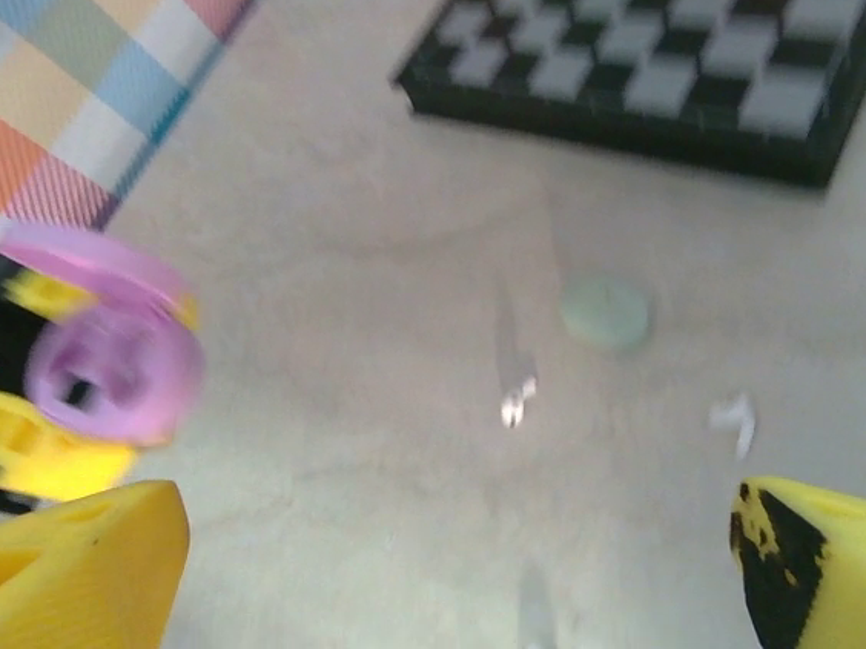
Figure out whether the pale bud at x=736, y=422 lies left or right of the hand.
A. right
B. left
A. right

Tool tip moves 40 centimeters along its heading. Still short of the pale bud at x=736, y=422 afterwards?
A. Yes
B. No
B. No

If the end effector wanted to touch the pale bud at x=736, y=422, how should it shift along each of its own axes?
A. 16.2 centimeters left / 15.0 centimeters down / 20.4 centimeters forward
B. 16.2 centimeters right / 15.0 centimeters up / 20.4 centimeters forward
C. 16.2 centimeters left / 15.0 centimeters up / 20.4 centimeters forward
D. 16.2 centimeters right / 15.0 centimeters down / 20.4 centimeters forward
D. 16.2 centimeters right / 15.0 centimeters down / 20.4 centimeters forward

